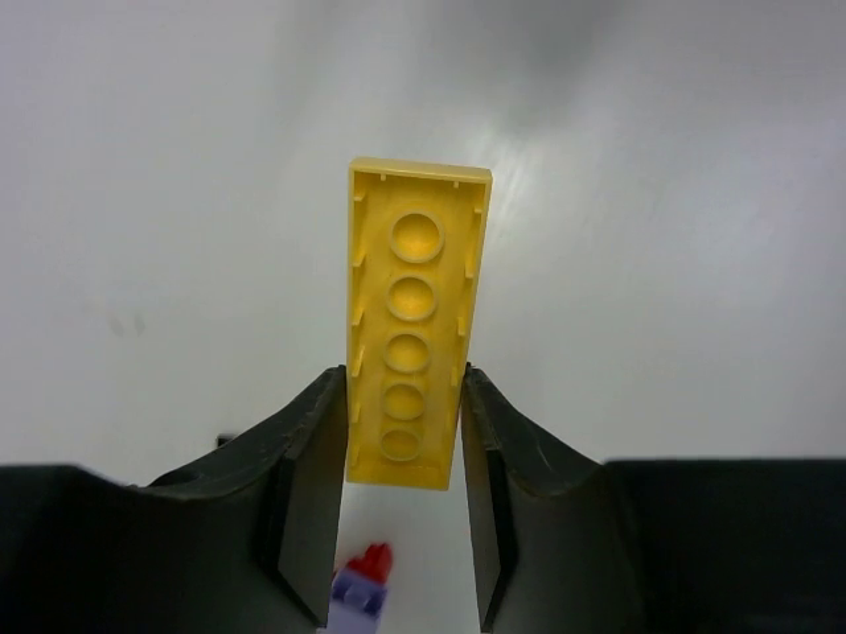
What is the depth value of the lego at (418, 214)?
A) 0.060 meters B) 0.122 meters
B
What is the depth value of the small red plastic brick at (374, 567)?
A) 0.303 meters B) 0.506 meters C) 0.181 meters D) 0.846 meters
A
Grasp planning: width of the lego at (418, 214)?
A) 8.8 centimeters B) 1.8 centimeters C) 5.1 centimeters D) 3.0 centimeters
D
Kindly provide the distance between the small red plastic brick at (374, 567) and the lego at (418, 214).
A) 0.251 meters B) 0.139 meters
A
